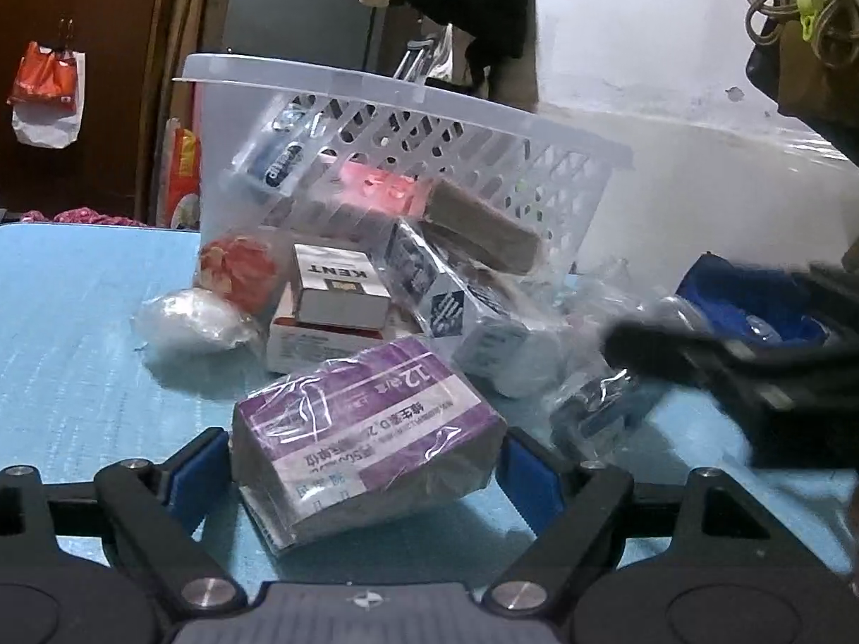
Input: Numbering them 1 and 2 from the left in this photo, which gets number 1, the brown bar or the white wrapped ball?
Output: The white wrapped ball.
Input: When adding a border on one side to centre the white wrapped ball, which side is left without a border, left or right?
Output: Right.
